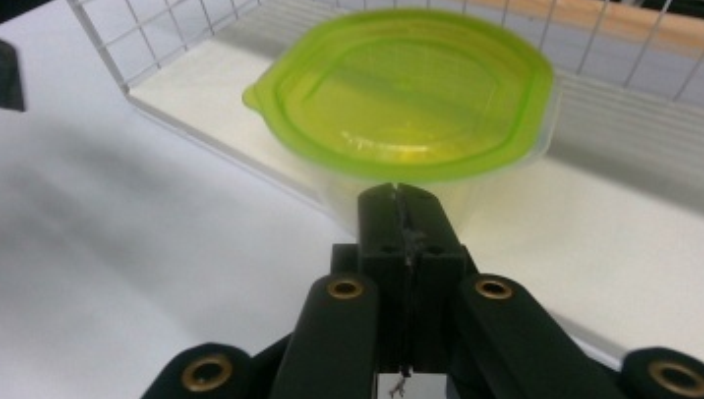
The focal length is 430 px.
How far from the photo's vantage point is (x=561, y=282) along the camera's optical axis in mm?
170

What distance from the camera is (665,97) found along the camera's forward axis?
23.5 cm

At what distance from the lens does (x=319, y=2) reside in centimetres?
33.4

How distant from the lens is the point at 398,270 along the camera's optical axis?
7.8cm

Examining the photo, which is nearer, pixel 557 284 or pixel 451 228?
pixel 451 228

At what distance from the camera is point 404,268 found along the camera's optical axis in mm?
78

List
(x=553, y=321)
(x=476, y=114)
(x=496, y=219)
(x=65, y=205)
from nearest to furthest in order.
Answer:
(x=553, y=321)
(x=476, y=114)
(x=496, y=219)
(x=65, y=205)

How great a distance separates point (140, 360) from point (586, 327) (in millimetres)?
178

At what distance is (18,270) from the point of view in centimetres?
20.9

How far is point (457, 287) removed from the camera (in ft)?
0.246

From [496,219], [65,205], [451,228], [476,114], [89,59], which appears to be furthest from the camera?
[89,59]

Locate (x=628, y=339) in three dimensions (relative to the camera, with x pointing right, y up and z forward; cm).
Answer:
(10.0, -5.1, 15.4)

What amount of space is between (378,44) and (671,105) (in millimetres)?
169

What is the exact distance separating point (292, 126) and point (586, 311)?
5.11 inches

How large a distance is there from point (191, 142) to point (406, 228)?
0.688ft

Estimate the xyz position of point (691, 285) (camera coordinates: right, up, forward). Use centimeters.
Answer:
(13.2, -3.4, 16.5)

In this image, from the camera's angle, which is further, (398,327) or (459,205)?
(459,205)

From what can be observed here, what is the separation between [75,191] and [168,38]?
0.530ft

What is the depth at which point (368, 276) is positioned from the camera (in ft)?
0.257

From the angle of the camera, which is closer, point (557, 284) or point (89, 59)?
point (557, 284)

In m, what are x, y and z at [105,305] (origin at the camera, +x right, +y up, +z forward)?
(-0.113, -0.049, 0.194)

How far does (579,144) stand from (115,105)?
0.953 feet

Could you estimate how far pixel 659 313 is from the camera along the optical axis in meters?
0.159
